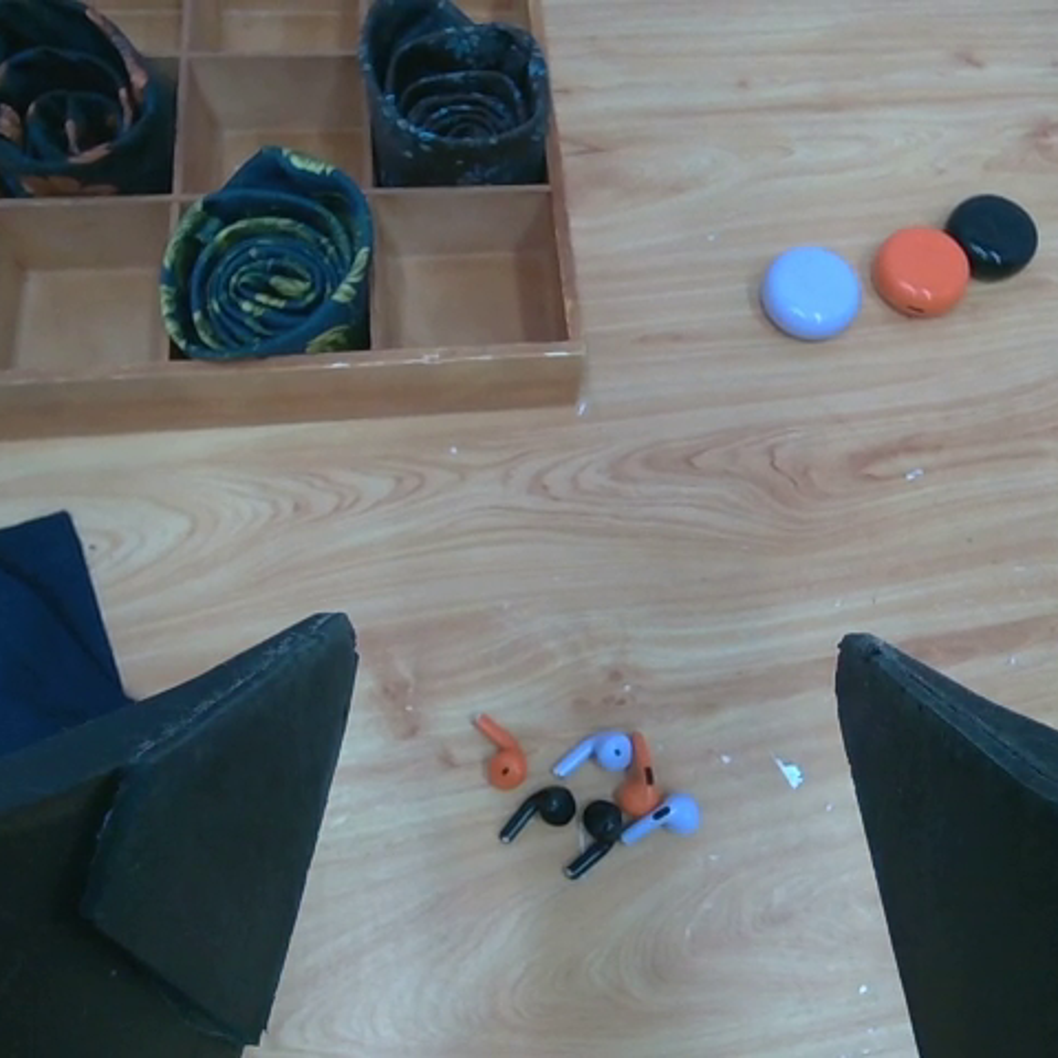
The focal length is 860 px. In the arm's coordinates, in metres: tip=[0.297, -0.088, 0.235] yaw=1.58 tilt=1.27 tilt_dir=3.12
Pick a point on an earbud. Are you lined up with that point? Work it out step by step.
Earbud: pixel (552, 803)
Where the gripper would land, going straight down: (545, 788)
Error right in the picture ≈ 0.003 m
Error up in the picture ≈ -0.005 m
Picture right, in the arm's axes = (cos(yaw), sin(yaw)) = (cos(1.58), sin(1.58)) = (-0.009, 1.000)
Picture up, in the arm's axes = (-sin(yaw), cos(yaw)) = (-1.000, -0.009)
Move = error right · picture right + error up · picture up = 0.003 · (-0.009, 1.000) + (-0.005) · (-1.000, -0.009) = (0.005, 0.003) m
Target = tip + move = (0.297, -0.088) + (0.005, 0.003) = (0.302, -0.085) m
Distance to move = √(0.005² + 0.003²) = 0.006 m
Lined up (within 0.02 m)? 0.006 < 0.02, so yes
